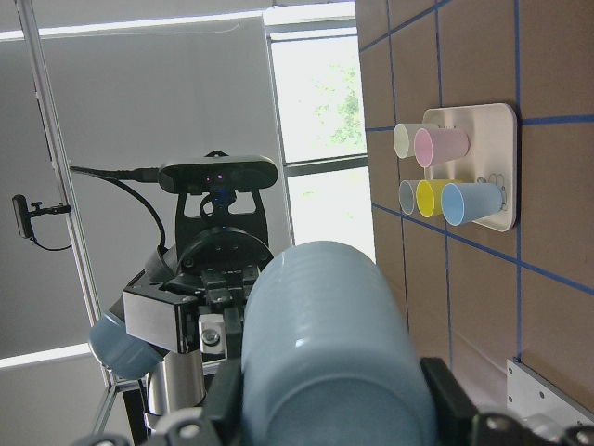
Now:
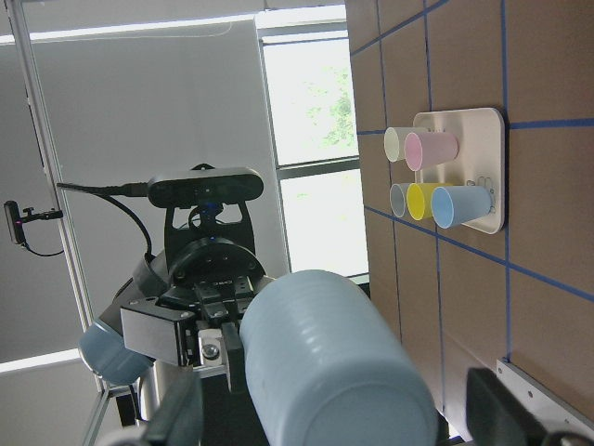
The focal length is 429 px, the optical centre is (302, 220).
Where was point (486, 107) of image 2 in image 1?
[498, 102]
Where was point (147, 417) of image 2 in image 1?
[155, 411]
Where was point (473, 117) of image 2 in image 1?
[485, 113]
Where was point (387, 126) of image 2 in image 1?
[396, 123]
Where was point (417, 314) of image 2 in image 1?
[425, 313]
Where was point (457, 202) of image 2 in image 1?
[467, 199]
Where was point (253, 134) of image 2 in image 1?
[261, 131]
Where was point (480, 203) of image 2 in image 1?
[491, 201]
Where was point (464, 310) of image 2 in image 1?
[473, 309]
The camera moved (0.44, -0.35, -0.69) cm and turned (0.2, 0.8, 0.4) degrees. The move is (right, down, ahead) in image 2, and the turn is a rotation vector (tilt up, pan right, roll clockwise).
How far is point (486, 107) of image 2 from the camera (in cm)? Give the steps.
In image 1: (498, 102)
Lens distortion: small
With the camera's turn undone = (498, 102) rotated by (-0.2, -0.8, -0.4) degrees = (490, 103)
Parallax in x = 490 - 486 = 4 px, too small to triangulate
Depth ~ 73.9 cm
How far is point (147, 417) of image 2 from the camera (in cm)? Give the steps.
In image 1: (155, 411)
Lens distortion: small
With the camera's turn undone = (155, 411) rotated by (-0.2, -0.8, -0.4) degrees = (149, 415)
Parallax in x = 149 - 147 = 2 px, too small to triangulate
Depth ~ 53.4 cm
